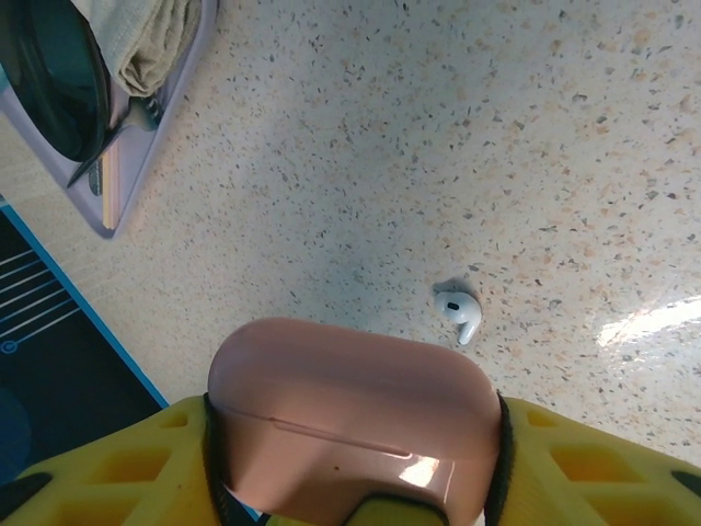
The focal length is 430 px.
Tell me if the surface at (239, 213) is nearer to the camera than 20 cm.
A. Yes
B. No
B
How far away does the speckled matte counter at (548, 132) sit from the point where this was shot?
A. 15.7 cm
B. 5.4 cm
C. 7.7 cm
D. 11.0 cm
A
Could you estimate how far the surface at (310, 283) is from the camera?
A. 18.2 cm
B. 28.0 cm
B
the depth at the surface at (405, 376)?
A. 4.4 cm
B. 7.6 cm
B
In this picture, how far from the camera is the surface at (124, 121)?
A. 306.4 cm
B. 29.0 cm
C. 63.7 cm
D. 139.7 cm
B
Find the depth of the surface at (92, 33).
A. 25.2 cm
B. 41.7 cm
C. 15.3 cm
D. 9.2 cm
A
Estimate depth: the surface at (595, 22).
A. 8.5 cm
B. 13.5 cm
B
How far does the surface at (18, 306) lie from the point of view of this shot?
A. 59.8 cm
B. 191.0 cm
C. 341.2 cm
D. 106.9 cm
A
